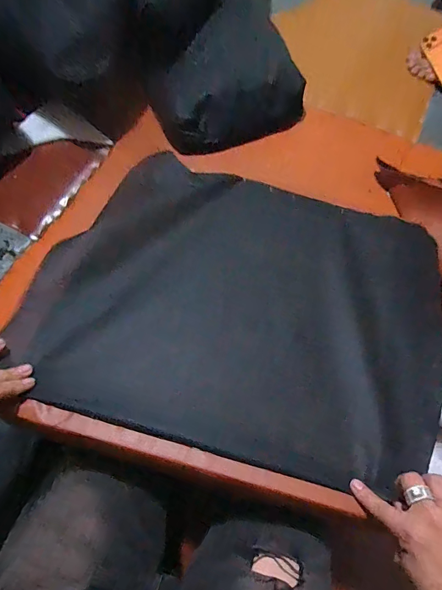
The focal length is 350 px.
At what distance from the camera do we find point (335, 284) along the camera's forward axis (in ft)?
1.878

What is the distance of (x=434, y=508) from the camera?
315mm

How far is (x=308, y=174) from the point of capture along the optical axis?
931mm

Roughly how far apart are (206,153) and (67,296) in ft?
1.962

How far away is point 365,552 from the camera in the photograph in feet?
1.810

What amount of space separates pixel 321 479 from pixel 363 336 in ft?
0.714

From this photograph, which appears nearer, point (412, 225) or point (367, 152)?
point (412, 225)

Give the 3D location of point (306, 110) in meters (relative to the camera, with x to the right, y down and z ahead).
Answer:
(0.226, -0.455, 0.987)

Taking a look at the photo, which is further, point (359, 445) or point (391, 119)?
point (391, 119)

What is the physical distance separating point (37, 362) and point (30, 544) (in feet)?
0.741

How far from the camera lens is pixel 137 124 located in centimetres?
99.7

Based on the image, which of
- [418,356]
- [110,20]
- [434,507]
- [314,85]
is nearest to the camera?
[434,507]

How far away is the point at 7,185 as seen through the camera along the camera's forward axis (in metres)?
0.908

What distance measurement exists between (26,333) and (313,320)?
396 millimetres

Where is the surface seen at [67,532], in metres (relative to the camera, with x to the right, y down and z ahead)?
(-0.197, 0.307, 0.420)

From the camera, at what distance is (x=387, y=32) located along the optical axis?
112.3cm

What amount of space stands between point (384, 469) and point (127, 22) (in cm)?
102.3

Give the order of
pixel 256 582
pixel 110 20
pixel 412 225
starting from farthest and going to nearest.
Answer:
pixel 110 20 > pixel 412 225 > pixel 256 582

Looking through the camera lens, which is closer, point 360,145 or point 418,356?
point 418,356

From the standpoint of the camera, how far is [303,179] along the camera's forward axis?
927 millimetres

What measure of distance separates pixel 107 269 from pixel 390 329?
432mm

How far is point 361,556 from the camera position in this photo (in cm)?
54.9

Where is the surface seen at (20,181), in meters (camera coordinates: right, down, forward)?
(-0.461, -0.246, 0.922)
